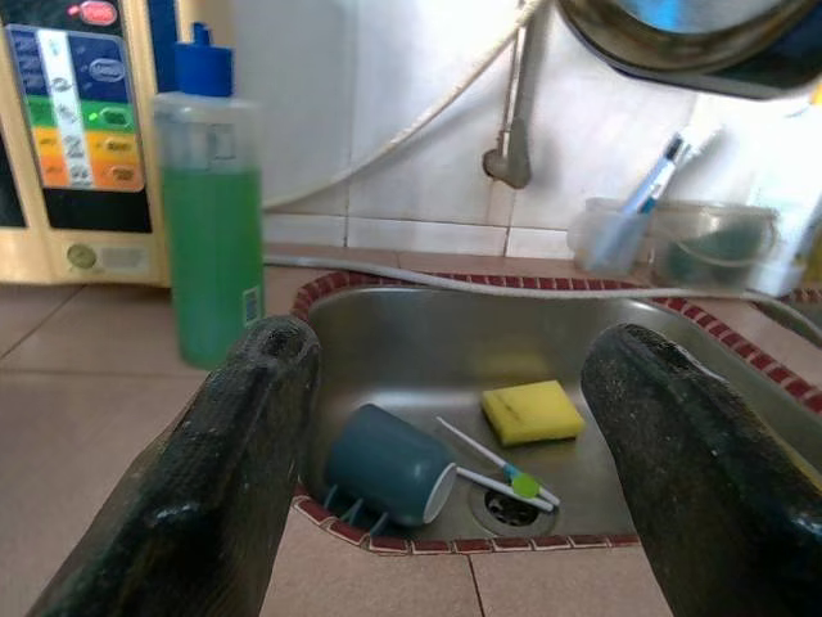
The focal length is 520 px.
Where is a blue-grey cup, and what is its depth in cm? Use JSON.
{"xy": [388, 465], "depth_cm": 43.1}
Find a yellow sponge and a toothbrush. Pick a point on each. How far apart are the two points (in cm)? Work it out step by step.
Yellow sponge: at (531, 410), depth ≈ 56.2 cm
Toothbrush: at (525, 485), depth ≈ 49.6 cm
Gap across the image ≈ 6.2 cm
Depth gap = 56.2 − 49.6 = 6.6 cm
Straight-line distance = √(gap across the image² + depth gap²) = √(6.2² + 6.6²) = 9.1 cm
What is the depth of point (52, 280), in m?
0.390
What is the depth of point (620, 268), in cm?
58.6
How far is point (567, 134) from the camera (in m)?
0.575
